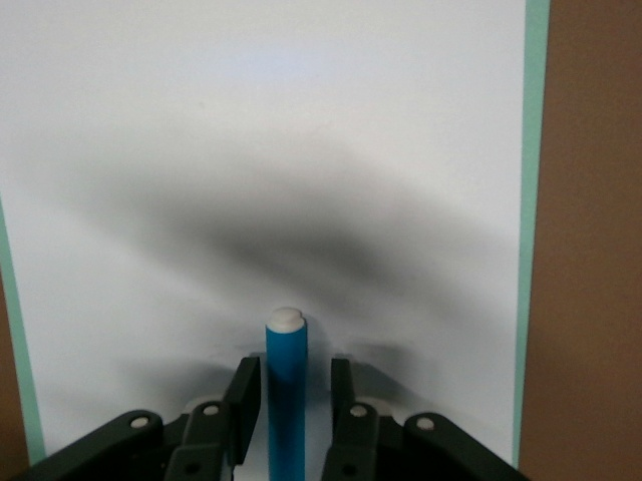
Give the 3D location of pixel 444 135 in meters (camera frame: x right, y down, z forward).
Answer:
(0.047, -0.041, 0.150)

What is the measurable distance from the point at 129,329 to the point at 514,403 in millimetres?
169

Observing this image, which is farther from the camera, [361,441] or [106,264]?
[106,264]

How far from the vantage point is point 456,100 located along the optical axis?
5.82 inches

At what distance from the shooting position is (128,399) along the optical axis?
16.9cm

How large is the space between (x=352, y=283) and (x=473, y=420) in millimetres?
82

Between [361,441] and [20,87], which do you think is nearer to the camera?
[361,441]

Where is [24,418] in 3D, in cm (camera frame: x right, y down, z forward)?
(-13.4, 7.9, 17.2)

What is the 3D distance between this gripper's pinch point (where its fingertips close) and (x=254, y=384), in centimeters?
2.2

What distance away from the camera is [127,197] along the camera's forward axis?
0.510ft

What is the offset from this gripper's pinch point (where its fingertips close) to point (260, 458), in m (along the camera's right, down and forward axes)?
(-0.017, 0.037, 0.008)

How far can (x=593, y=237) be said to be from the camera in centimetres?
15.7

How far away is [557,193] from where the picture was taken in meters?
0.15

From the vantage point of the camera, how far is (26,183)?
6.12 inches

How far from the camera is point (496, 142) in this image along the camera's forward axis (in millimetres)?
150

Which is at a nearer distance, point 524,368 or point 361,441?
point 361,441

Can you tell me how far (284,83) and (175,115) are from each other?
44 mm

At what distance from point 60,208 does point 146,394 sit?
0.09 metres

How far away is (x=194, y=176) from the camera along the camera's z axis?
0.15 m

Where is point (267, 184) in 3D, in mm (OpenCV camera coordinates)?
(-22, -23, 154)

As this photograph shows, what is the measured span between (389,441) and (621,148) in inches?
5.58

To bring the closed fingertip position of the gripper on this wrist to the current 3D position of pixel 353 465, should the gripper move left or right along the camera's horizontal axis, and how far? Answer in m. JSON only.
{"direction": "right", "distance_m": 0.018}

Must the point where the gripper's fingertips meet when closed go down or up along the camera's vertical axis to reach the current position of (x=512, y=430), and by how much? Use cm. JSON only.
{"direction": "down", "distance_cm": 2.3}

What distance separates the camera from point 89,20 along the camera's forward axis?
145mm

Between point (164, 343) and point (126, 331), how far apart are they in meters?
0.02
